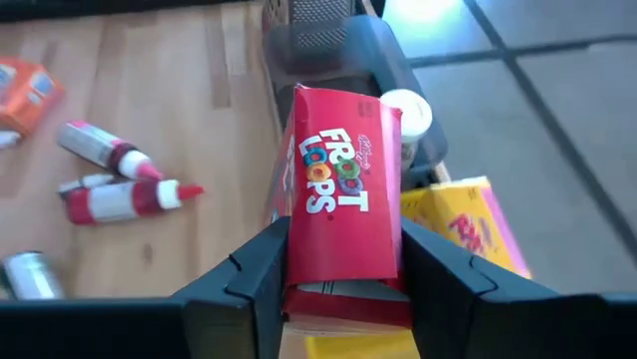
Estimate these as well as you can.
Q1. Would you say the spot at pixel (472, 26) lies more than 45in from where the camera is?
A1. yes

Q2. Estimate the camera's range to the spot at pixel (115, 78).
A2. 40.7cm

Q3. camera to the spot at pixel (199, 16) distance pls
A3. 46.9cm

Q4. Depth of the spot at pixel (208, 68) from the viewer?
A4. 42.0cm

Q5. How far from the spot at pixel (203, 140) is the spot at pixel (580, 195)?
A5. 155.3cm

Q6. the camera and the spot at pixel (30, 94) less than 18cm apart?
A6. no

